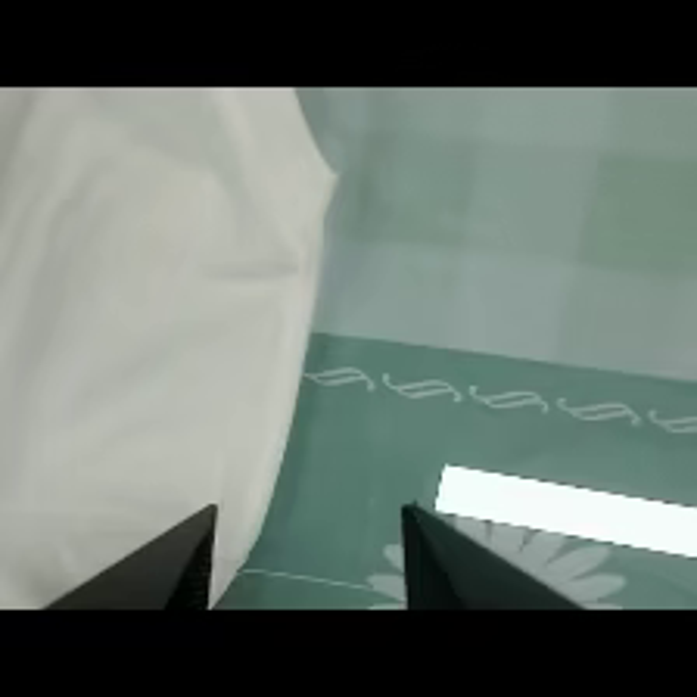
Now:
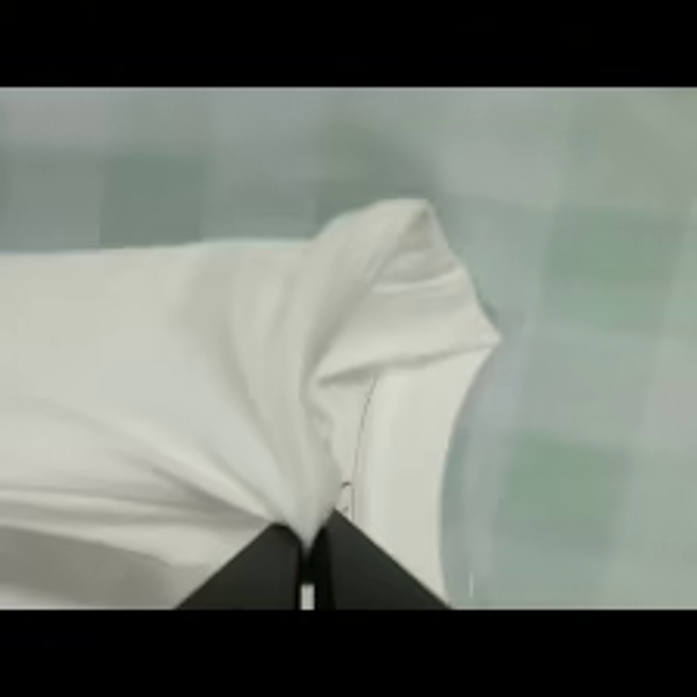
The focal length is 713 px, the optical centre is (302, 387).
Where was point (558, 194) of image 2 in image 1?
out of view
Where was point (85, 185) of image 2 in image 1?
out of view
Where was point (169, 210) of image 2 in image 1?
out of view
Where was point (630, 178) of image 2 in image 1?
out of view
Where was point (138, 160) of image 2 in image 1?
out of view
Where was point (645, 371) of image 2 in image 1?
out of view
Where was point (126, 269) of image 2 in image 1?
out of view
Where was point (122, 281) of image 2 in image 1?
out of view
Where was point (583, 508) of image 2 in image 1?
out of view
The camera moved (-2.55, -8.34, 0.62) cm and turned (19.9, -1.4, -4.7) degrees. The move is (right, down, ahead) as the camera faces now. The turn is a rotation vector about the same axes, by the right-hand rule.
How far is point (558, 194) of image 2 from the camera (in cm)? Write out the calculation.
Same point in image 1: out of view, so can't triangulate
Estimated depth ≈ 24.0 cm
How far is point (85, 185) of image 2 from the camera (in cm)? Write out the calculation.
Same point in image 1: out of view, so can't triangulate
Estimated depth ≈ 26.5 cm
